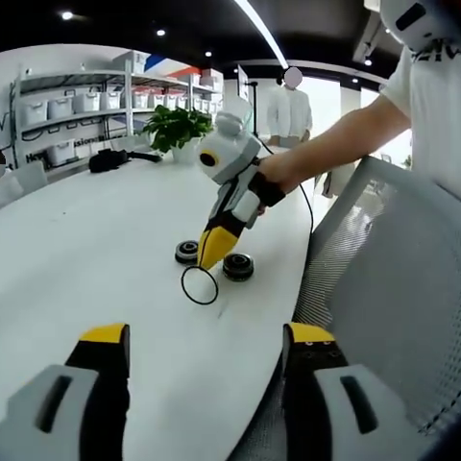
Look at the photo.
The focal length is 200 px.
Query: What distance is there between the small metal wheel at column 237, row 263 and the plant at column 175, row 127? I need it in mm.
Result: 778 mm
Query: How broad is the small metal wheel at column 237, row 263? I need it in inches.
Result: 1.5 in
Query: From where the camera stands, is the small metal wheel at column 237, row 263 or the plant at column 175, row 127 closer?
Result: the small metal wheel
